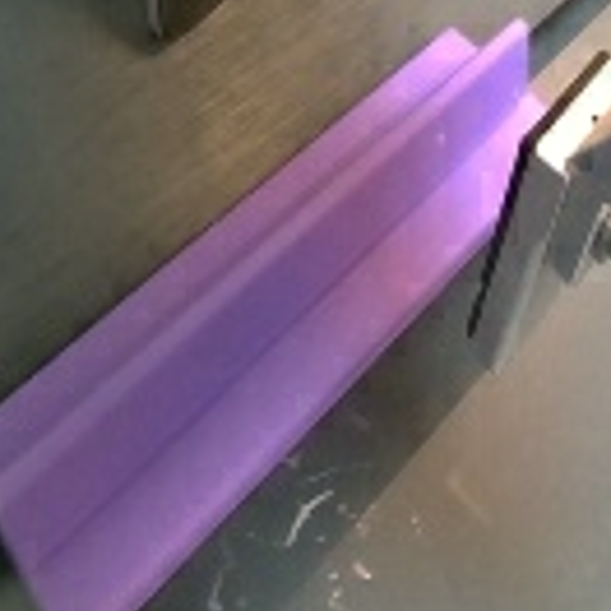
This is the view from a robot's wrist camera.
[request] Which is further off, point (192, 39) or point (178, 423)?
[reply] I'd go with point (192, 39).
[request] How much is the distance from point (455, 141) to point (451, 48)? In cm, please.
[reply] approx 3.2 cm
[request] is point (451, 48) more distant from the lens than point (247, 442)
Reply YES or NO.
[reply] YES
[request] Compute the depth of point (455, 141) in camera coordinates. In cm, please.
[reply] It's about 17.8 cm away.
